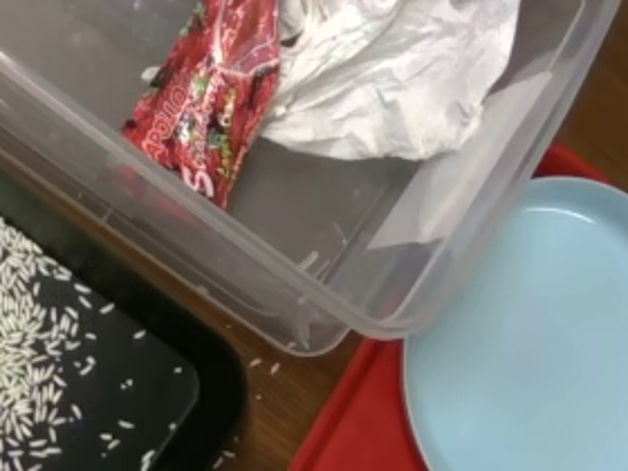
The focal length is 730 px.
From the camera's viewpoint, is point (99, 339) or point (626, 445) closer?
point (99, 339)

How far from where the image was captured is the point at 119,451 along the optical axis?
0.29 meters

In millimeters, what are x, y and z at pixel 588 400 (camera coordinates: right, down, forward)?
(137, 84, 375)

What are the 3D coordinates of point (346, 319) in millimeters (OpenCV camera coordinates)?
(10, 27, 233)

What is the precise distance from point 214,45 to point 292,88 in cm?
3.7

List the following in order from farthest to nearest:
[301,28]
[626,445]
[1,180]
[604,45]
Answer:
[604,45]
[626,445]
[301,28]
[1,180]

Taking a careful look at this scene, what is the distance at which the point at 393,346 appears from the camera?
13.55 inches

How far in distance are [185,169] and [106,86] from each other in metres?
0.06

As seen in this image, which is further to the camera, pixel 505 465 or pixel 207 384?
pixel 505 465

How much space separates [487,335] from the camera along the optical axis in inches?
14.17

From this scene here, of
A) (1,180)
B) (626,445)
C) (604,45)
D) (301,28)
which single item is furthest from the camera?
(604,45)

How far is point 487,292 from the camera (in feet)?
1.19

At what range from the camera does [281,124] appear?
0.32 m

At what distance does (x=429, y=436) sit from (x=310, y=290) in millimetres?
140

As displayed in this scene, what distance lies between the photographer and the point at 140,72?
12.74 inches

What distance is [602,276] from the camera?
389mm

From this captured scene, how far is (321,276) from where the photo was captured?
331 millimetres

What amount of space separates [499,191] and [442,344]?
0.360 feet

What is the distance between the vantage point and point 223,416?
0.30m

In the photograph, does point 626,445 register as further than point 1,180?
Yes

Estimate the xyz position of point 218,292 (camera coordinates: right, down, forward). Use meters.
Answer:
(-0.042, 0.025, 0.313)

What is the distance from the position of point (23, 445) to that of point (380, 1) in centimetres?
23.4

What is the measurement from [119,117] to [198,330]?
9.9 cm
